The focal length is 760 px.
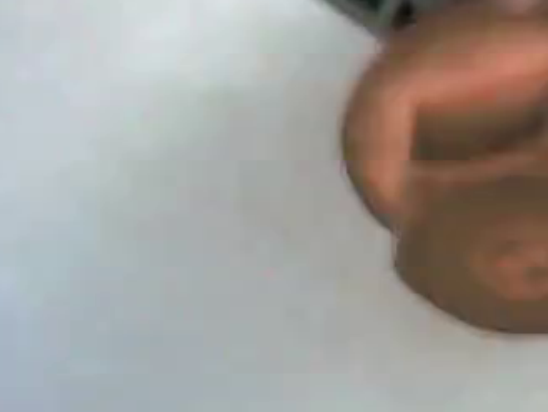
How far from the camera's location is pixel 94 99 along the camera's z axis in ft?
0.389

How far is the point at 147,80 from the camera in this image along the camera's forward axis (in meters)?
0.114

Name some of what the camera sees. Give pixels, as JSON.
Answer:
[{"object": "bolt", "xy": [528, 170]}]

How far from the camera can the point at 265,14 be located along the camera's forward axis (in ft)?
0.334

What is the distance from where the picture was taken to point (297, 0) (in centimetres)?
9.9

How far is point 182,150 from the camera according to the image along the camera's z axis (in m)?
0.120

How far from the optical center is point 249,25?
0.340 ft
